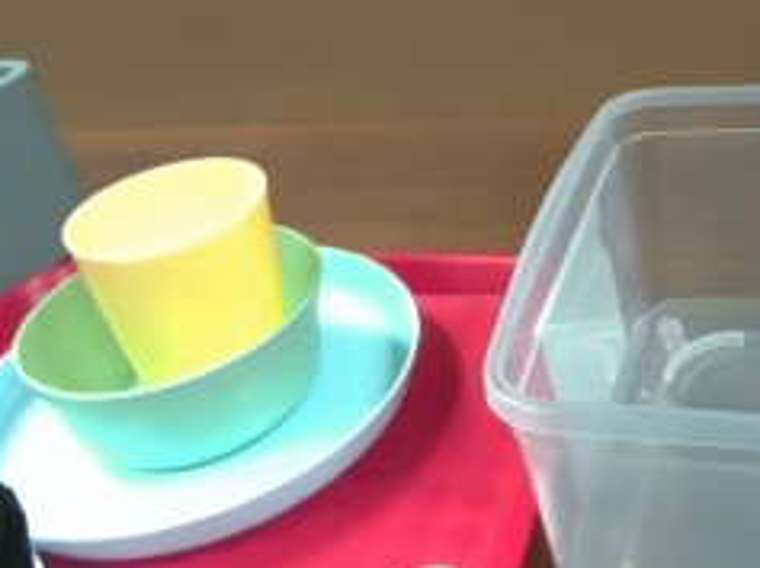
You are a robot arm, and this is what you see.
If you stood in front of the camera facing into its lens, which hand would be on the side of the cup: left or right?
right
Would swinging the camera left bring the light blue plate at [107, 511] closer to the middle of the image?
yes
